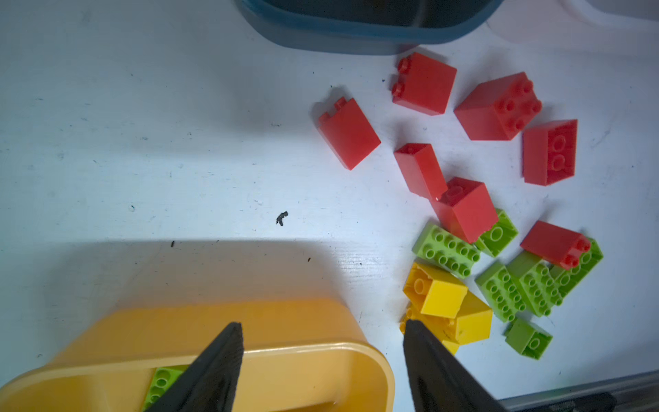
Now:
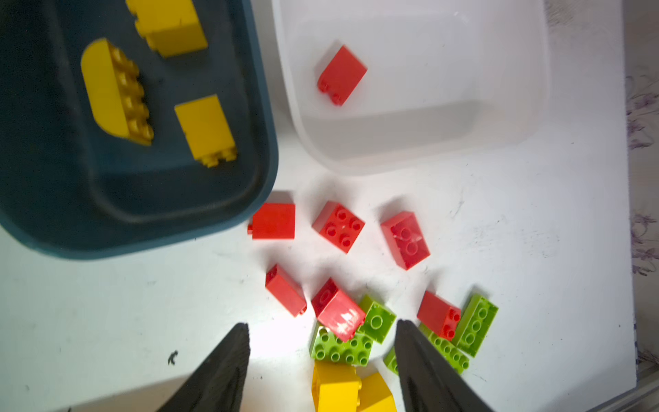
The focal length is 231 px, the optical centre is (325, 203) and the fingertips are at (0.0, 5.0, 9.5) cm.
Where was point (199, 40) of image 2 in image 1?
out of view
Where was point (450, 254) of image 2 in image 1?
[574, 188]
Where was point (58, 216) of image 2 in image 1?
out of view
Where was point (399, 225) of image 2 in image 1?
[557, 131]
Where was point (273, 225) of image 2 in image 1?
[426, 89]
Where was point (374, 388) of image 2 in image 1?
[473, 300]
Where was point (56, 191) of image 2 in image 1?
out of view
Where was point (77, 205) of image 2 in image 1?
out of view
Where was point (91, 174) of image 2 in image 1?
out of view
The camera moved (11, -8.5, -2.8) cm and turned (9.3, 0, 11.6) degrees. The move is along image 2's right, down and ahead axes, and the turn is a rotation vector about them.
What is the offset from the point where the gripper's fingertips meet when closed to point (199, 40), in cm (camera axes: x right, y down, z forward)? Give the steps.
In image 1: out of view, so can't triangulate
Depth: about 19.3 cm
Right of the camera: about -10.5 cm
Down from the camera: about -12.8 cm
Offset = (right, down, depth) - fingertips = (-10.5, -12.8, 19.3) - (0.0, 5.0, 9.5) = (-10.5, -17.8, 9.8) cm
Between the fingers? no
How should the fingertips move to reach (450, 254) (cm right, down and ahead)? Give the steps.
In image 1: (574, 188)
Lens distortion: small
Without the rotation = (574, 188) rotated by (-9.3, 0, -11.6) degrees = (566, 176)
Shift in x = 566 - 450 = 116 px
Pixels from centre = 566 - 325 = 241 px
Depth = (focal length * move right - pixels from centre * move ahead) / shift = (231 * 11 - 241 * (-2.8)) / 116 = (2541 - (-674.8)) / 116 = 3215.8 / 116 = 27.7 cm
Right of the camera: about 14.9 cm
Down from the camera: about 5.8 cm
Offset = (right, down, depth) - fingertips = (14.9, 5.8, 27.7) - (0.0, 5.0, 9.5) = (14.9, 0.8, 18.2) cm
Between the fingers? no
